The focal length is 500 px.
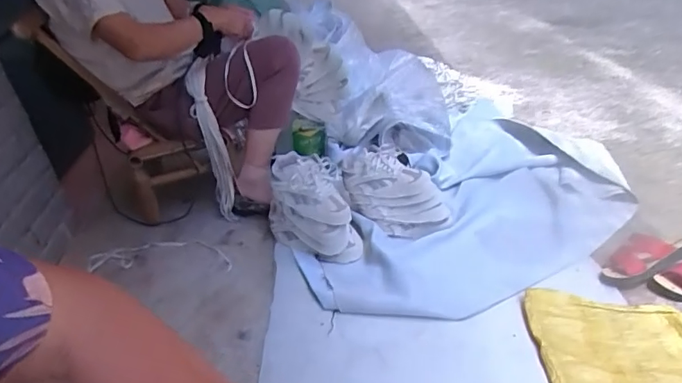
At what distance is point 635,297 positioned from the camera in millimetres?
1096

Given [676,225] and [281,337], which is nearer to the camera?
[281,337]

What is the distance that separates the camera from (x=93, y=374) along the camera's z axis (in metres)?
0.292

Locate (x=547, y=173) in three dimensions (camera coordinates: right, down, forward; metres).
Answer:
(0.613, -0.052, 1.479)

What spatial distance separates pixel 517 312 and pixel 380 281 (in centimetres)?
30.0

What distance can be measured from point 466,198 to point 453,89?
29.27 inches

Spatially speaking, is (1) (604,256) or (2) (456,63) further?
(2) (456,63)

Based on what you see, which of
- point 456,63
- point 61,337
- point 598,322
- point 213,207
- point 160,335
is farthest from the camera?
point 456,63

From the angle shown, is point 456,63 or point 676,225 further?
point 456,63

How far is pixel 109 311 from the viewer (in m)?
0.317

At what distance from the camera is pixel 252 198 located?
138.2 centimetres

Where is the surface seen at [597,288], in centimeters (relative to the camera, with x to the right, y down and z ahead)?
(57.9, 22.0, 111.5)

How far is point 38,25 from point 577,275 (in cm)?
137.9

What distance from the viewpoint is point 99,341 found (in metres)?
0.303

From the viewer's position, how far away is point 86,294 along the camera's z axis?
0.312 meters

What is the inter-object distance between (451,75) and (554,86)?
0.458 meters

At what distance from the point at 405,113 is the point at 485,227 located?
51.4 centimetres

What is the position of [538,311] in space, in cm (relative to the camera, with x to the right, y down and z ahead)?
(41.6, 25.4, 103.8)

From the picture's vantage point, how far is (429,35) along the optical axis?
276.0 centimetres

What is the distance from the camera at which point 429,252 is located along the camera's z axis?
1.212 m

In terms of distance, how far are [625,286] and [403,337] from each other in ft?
1.764

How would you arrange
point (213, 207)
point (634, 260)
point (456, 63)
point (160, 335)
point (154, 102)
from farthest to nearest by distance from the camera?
point (456, 63) > point (213, 207) > point (154, 102) > point (634, 260) > point (160, 335)

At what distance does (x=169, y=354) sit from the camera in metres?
0.317
